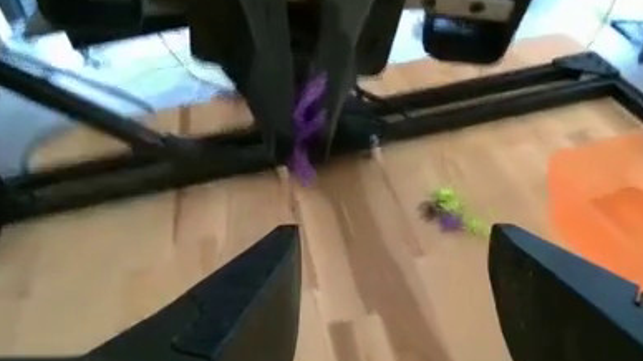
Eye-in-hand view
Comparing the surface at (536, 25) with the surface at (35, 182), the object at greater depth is the surface at (536, 25).
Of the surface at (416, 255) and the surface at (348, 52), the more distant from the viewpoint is the surface at (416, 255).
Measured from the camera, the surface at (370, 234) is 525 mm away.
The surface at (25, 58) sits 552 mm from the camera.
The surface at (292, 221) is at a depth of 555 mm.
